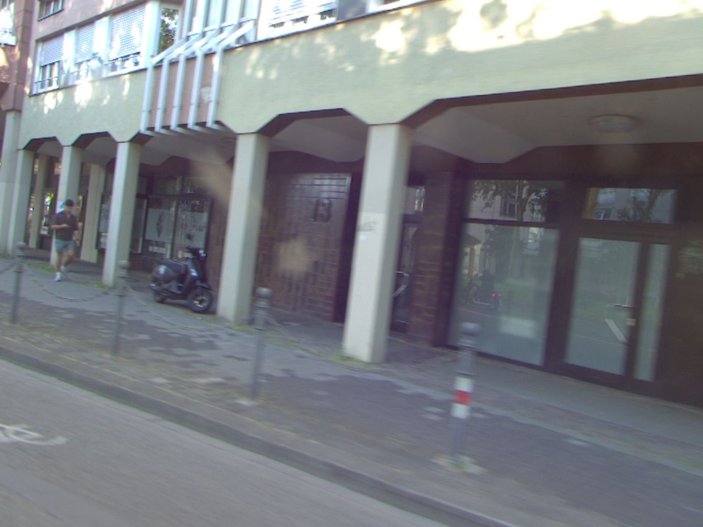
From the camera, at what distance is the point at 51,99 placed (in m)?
17.1

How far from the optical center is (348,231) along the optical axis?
1234 centimetres

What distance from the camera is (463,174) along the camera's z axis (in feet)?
35.1

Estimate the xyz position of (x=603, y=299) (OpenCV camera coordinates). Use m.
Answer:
(3.66, 0.49, 8.92)

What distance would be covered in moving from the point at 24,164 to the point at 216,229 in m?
7.14

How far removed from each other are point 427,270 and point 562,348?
2646 mm

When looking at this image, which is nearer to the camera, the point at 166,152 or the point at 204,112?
the point at 204,112

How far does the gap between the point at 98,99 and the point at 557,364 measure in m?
11.9

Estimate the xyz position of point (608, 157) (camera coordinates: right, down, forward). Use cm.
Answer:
(376, -148, 899)

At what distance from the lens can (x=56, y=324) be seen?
28.1 feet

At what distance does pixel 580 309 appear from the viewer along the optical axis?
915cm

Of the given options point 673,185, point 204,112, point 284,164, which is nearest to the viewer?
point 673,185

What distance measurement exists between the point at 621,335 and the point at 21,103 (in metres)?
17.7

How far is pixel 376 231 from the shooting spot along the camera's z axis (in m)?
8.38

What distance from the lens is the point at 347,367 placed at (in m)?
8.16

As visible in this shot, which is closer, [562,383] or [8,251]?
[562,383]

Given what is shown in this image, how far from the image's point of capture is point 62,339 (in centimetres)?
767

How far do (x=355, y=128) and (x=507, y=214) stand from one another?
3934mm

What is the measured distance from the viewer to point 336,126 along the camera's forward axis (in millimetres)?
10331

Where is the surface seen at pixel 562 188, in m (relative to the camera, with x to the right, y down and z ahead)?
(3.60, -1.23, 10.49)

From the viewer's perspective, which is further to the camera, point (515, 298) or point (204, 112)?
point (204, 112)

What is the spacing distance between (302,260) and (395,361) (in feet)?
15.8

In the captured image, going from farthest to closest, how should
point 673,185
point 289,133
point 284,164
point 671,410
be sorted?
1. point 284,164
2. point 289,133
3. point 673,185
4. point 671,410
